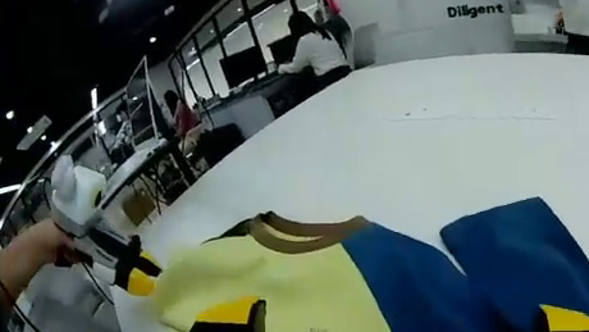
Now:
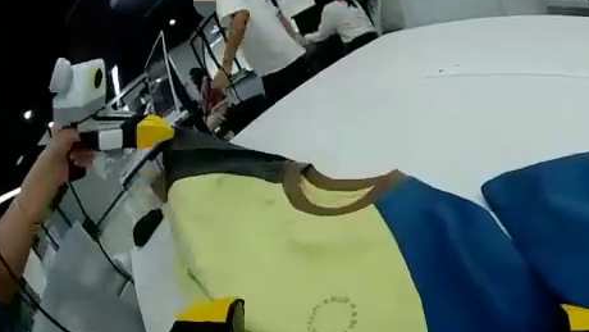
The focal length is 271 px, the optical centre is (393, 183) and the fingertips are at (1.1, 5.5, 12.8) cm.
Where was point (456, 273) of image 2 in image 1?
[418, 306]
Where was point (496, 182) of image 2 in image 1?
[452, 227]
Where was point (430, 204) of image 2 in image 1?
[393, 246]
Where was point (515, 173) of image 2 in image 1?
[470, 218]
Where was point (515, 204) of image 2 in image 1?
[469, 246]
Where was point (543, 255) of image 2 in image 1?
[495, 289]
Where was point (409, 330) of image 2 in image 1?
out of view
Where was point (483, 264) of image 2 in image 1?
[444, 297]
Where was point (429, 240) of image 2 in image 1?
[394, 277]
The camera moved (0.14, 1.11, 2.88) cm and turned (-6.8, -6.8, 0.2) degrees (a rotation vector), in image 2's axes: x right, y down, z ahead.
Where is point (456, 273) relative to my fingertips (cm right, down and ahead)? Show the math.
Match in image 1: (418, 306)
Lens distortion: small
Without the rotation = (418, 306) rotated by (6.8, 6.8, -0.2) degrees = (449, 271)
Parallax in x = 449 − 456 = -7 px, too small to triangulate
Depth by eye ≈ 14.8 cm
Right of the camera ≈ 3.6 cm
Down from the camera ≈ 5.2 cm
From the fingertips = (right, down, depth) − fingertips = (3.6, 5.2, 14.8) − (1.1, 5.5, 12.8) = (2.5, -0.3, 2.0) cm
Between the fingers? no
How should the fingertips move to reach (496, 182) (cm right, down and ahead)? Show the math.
Match in image 1: (452, 227)
Lens distortion: too large to triangulate
Depth by eye ≈ 20.0 cm
Right of the camera ≈ 8.0 cm
Down from the camera ≈ -0.1 cm
From the fingertips = (right, down, depth) − fingertips = (8.0, -0.1, 20.0) − (1.1, 5.5, 12.8) = (6.9, -5.6, 7.2) cm
Between the fingers? no
